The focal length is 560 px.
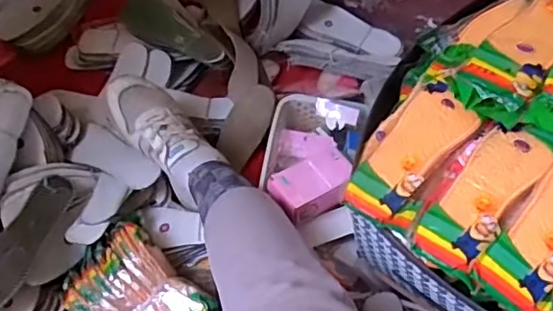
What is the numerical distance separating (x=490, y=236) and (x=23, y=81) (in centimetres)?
92.8

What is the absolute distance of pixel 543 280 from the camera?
1.514ft

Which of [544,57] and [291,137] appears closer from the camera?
[544,57]

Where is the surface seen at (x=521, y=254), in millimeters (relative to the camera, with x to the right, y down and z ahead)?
(216, 87, 473)

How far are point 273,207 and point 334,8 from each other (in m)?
0.52

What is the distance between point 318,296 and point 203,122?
471mm

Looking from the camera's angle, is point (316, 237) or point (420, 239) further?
point (316, 237)

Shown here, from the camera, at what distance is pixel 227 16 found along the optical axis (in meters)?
1.08

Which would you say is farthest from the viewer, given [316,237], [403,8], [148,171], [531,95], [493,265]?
[403,8]

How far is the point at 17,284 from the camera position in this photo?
80.0cm

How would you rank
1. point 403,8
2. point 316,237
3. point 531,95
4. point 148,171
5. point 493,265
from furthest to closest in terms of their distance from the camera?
point 403,8 → point 148,171 → point 316,237 → point 531,95 → point 493,265

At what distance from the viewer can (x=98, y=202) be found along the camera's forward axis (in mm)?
839

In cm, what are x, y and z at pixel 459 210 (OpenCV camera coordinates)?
(17.2, 5.2, 51.3)

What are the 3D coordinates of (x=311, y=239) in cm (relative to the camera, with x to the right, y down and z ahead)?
(4.9, 11.4, 75.7)

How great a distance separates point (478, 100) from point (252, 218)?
279 mm

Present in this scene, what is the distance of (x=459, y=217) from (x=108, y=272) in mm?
494

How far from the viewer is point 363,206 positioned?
538 millimetres

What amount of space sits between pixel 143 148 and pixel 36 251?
202 millimetres

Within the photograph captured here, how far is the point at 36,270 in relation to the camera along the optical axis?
81.5 cm

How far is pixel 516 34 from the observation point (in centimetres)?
58.3

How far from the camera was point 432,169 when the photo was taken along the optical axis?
550mm

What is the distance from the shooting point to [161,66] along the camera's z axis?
39.35 inches

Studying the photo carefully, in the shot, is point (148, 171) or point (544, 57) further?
point (148, 171)
